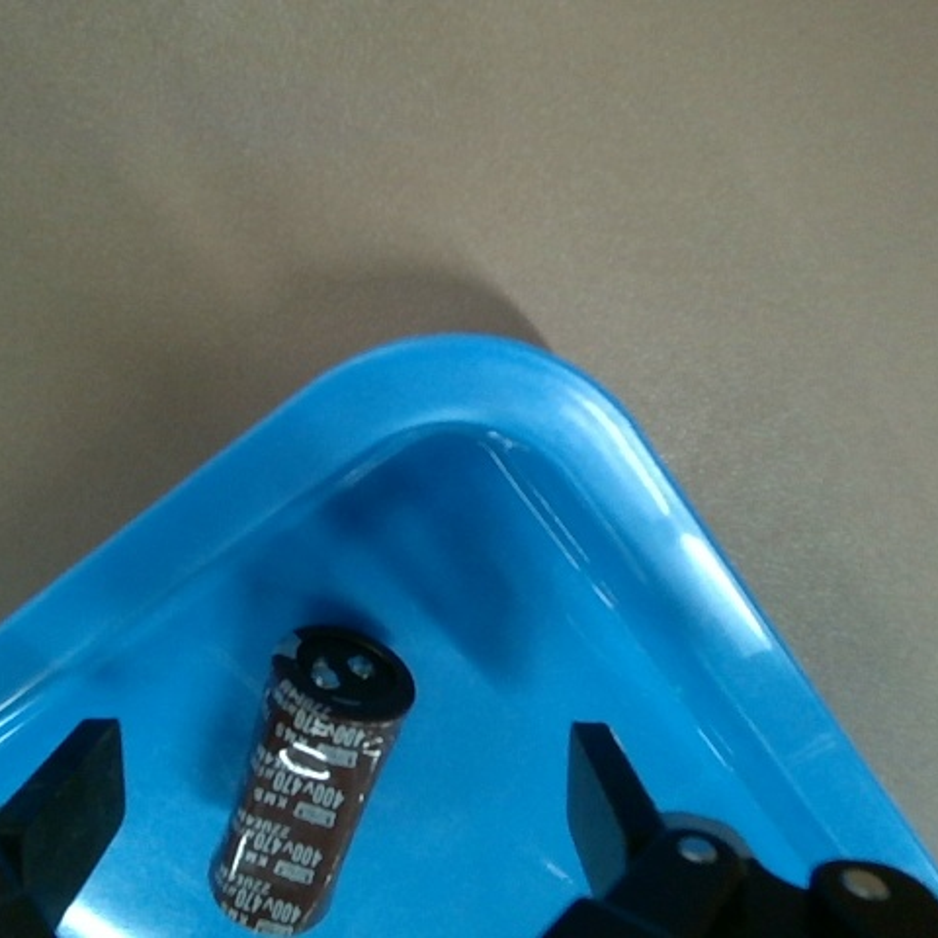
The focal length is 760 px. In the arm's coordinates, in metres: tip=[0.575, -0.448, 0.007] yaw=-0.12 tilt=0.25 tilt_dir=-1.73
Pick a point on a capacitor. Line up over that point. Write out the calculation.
Capacitor: pixel (313, 772)
Spot straight below the gripper: (345, 763)
Offset right in the picture ≈ -0.005 m
Offset up in the picture ≈ 0.013 m
Picture right, in the arm's axes = (cos(yaw), sin(yaw)) = (cos(-0.12), sin(-0.12)) = (0.993, -0.120)
Picture up, in the arm's axes = (-sin(yaw), cos(yaw)) = (0.120, 0.993)
Move = offset right · picture right + offset up · picture up = -0.005 · (0.993, -0.120) + 0.013 · (0.120, 0.993) = (-0.003, 0.014) m
Goal = tip + move = (0.575, -0.448) + (-0.003, 0.014) = (0.572, -0.434) m
Length of the move = √((-0.003)² + 0.014²) = 0.014 m
Lined up before the move (within 0.02 m)? 0.014 < 0.02, so yes
